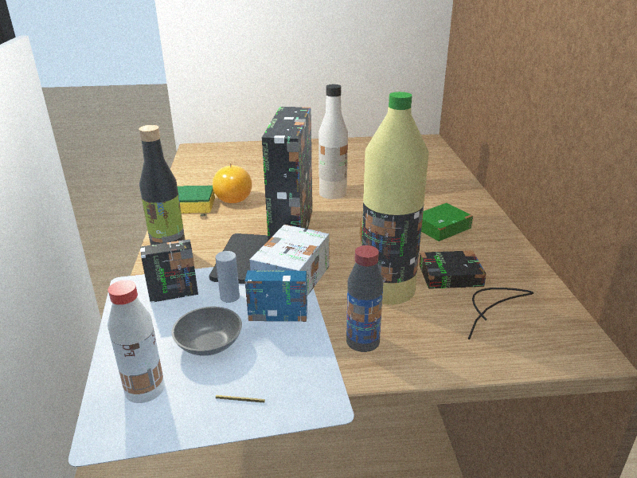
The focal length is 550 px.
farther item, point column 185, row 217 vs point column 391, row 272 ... point column 185, row 217
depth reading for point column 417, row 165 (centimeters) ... 74
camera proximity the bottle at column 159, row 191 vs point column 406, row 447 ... bottle at column 159, row 191
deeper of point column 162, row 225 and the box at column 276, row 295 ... point column 162, row 225
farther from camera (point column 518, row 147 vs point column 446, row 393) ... point column 518, row 147
